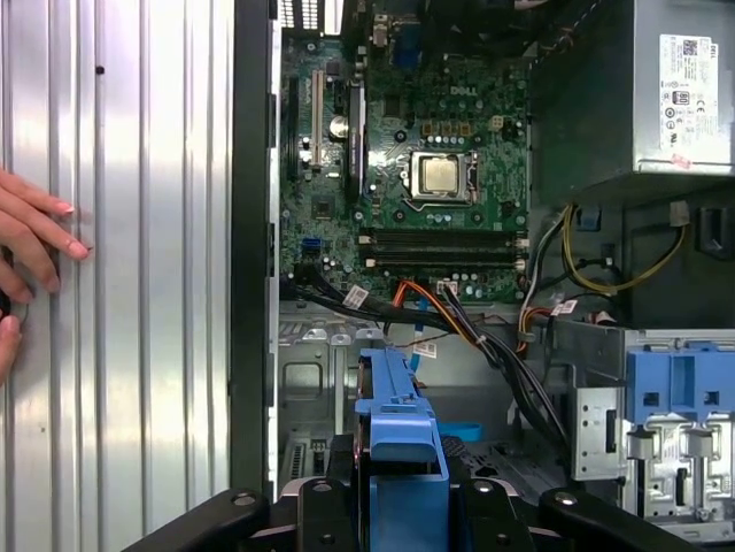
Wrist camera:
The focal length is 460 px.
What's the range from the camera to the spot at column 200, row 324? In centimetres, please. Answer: 42.7cm
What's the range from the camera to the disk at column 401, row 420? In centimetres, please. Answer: 12.6cm
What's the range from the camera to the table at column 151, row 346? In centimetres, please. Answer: 42.4cm
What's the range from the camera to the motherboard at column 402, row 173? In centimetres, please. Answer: 42.9cm
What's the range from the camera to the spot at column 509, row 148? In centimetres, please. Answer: 44.1cm
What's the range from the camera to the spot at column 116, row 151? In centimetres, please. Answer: 42.3cm
